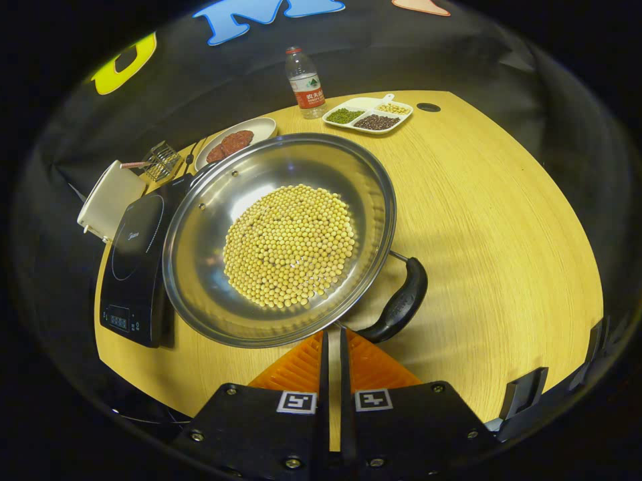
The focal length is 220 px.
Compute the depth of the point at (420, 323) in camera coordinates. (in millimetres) It's roughly 175 mm from the lens.
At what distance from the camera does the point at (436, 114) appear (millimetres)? About 335 mm from the camera.
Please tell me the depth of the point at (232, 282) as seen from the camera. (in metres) 0.220 m.
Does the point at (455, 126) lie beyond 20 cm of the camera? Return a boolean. True
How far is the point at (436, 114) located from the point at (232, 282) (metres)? I get 0.514 m.
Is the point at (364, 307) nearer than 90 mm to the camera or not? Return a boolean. False
